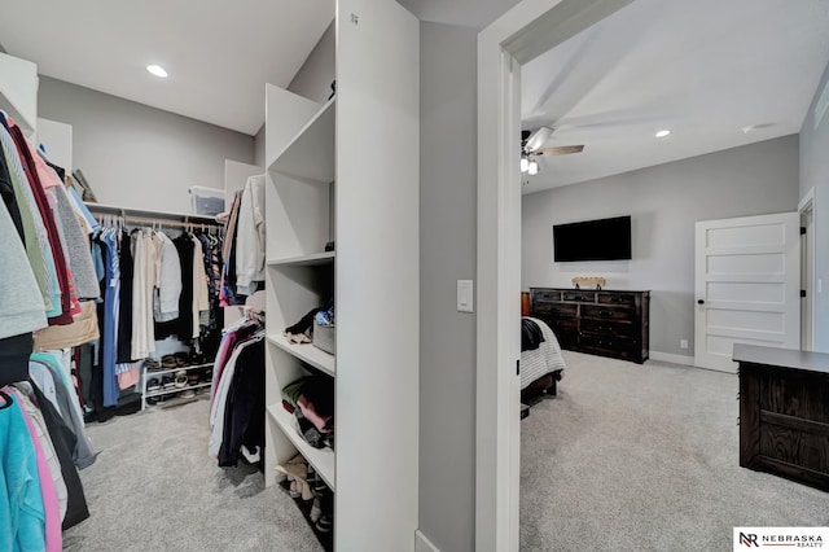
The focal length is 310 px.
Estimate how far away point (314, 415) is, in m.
1.391
